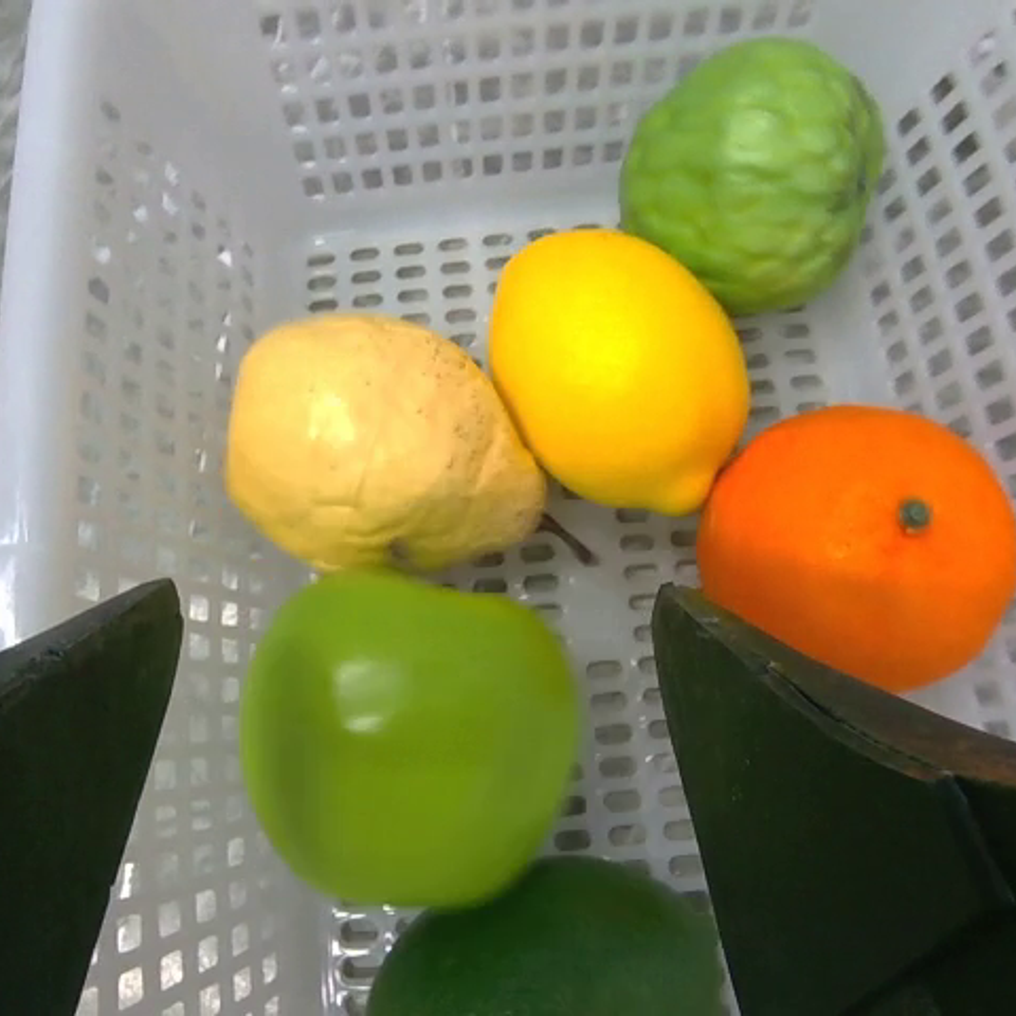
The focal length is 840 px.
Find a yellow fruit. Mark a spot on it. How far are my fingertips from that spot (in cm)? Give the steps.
Where the fingertips would meet: pixel (412, 607), depth ≈ 14.9 cm
Yellow fruit: pixel (617, 354), depth ≈ 21.2 cm
Ahead = object depth - fingertip depth = 21.2 - 14.9 = 6.3 cm
Right of the fingertips ≈ 5.0 cm
Down from the fingertips ≈ -5.6 cm
Distance = √(ahead² + right² + down²) = √(6.3² + 5.0² + (-5.6)²) = 9.8 cm
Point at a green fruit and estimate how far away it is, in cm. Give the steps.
Position in the image: (752, 168)
Opposite edges: (668, 96), (856, 243)
Span in the image = √((856 - 668)² + (243 - 96)²) = 239 px
Physical span ≈ 6.6 cm
Distance = focal length × physical span / span in the image = 840 × 6.6 / 239 = 23.2 cm
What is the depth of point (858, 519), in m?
0.19
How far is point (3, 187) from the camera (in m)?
0.32
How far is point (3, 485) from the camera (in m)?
0.17
